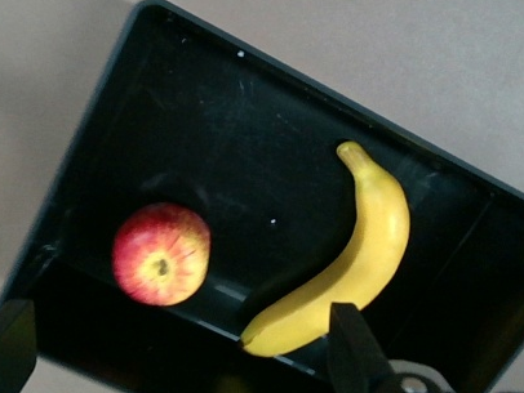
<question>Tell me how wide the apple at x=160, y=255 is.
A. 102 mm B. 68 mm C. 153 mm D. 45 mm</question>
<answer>B. 68 mm</answer>
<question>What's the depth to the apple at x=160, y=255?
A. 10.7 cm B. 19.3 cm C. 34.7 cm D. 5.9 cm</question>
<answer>C. 34.7 cm</answer>
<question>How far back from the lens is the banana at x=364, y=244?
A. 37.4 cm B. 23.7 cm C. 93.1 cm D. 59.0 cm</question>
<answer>A. 37.4 cm</answer>
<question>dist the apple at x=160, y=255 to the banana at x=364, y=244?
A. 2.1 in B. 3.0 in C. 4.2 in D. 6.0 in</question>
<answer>D. 6.0 in</answer>
